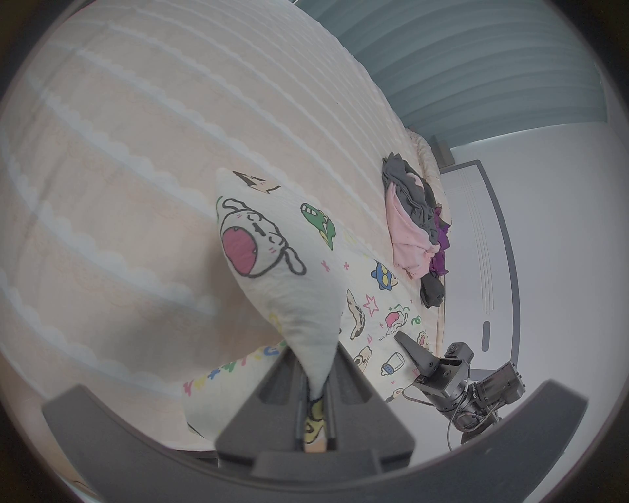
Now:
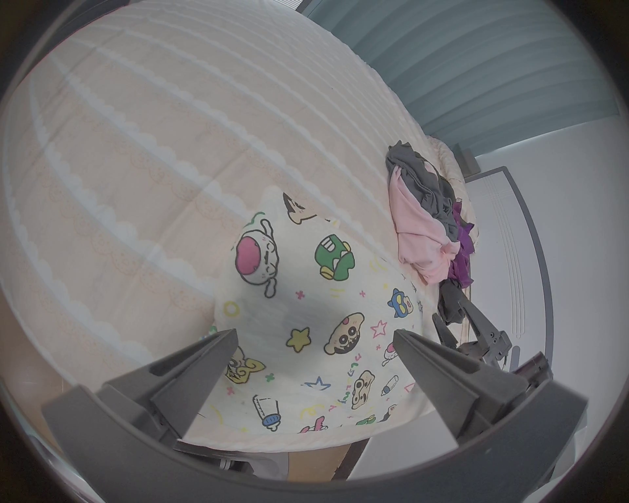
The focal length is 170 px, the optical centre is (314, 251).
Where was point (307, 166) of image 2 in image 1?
[333, 203]
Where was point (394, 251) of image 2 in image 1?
[390, 259]
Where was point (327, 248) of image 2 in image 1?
moved
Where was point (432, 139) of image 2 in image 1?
[412, 133]
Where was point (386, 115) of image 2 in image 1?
[377, 121]
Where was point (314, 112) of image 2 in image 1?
[329, 139]
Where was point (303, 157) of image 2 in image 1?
[330, 195]
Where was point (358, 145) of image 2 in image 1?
[362, 167]
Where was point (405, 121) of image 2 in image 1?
[391, 122]
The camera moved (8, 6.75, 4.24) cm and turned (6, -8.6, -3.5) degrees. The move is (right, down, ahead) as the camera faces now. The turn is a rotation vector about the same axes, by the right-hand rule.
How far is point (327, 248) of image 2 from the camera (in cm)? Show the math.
Same point in image 1: it moved, so can't triangulate
Depth ≈ 16.3 cm
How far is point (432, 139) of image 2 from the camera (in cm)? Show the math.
Same point in image 1: (412, 133)
Lens distortion: too large to triangulate
Depth ≈ 88.8 cm
